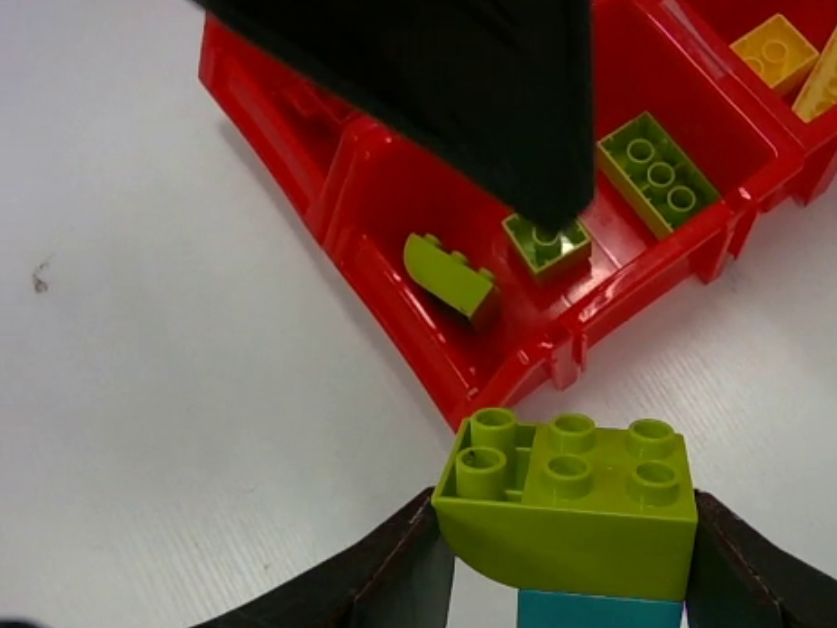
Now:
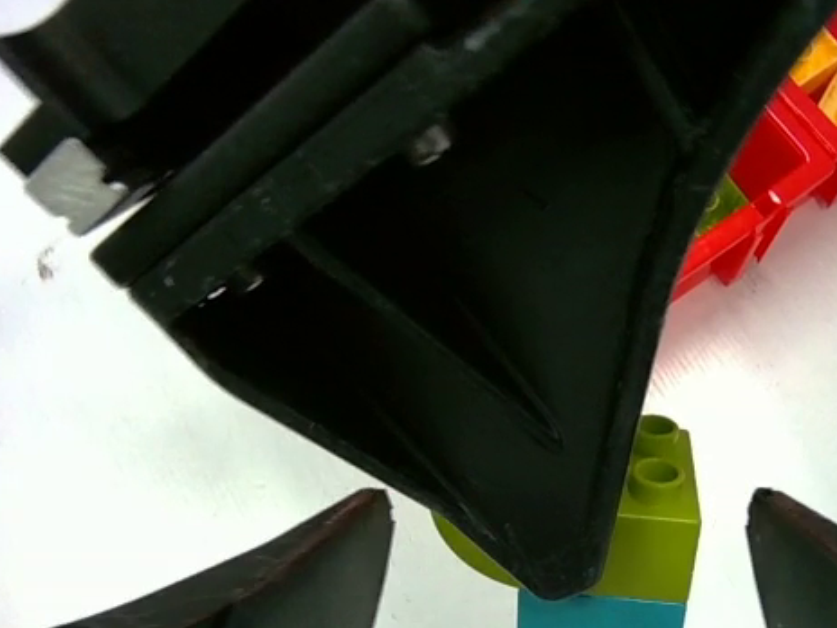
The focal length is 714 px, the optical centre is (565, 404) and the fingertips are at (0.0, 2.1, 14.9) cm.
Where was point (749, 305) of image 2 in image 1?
[729, 304]
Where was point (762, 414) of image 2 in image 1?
[743, 410]
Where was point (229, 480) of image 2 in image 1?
[220, 485]
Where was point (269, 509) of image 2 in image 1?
[258, 514]
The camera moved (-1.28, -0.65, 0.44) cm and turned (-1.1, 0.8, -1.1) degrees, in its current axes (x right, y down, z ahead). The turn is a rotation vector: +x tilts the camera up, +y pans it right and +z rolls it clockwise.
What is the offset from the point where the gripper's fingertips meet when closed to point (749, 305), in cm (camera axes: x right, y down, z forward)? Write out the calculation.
In image 1: (729, 304)
Lens distortion: small
With the camera's turn undone = (729, 304) rotated by (1.1, -0.8, 1.1) degrees = (721, 293)
Shift in x = 721 - 749 = -28 px
Pixels from centre = 721 - 565 = 156 px
Depth = (focal length · move right - pixels from centre · move ahead) / shift = (714 · (-1.28) - 156 · 0.44) / (-28) = (-913.92 - 68.64) / (-28) = -982.56 / (-28) = 35.1 cm
Right of the camera = (x - centre x) · depth / focal length = (749 - 565) · 35.1 / 714 = 9.0 cm
Down from the camera = (y - centre y) · depth / focal length = (305 - 404) · 35.1 / 714 = -4.9 cm
Offset = (right, down, depth) - fingertips = (9.0, -4.9, 35.1) - (0.0, 2.1, 14.9) = (9.0, -7.0, 20.2) cm
Between the fingers? no
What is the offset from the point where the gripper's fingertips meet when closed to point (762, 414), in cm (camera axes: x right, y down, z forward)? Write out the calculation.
In image 1: (743, 410)
Lens distortion: small
With the camera's turn undone = (743, 410) rotated by (1.1, -0.8, 1.1) degrees = (732, 400)
Shift in x = 732 - 762 = -30 px
Pixels from centre = 732 - 565 = 167 px
Depth = (focal length · move right - pixels from centre · move ahead) / shift = (714 · (-1.28) - 167 · 0.44) / (-30) = (-913.92 - 73.48) / (-30) = -987.4 / (-30) = 32.9 cm
Right of the camera = (x - centre x) · depth / focal length = (762 - 565) · 32.9 / 714 = 9.1 cm
Down from the camera = (y - centre y) · depth / focal length = (414 - 404) · 32.9 / 714 = 0.5 cm
Offset = (right, down, depth) - fingertips = (9.1, 0.5, 32.9) - (0.0, 2.1, 14.9) = (9.1, -1.6, 18.0) cm
Between the fingers? no
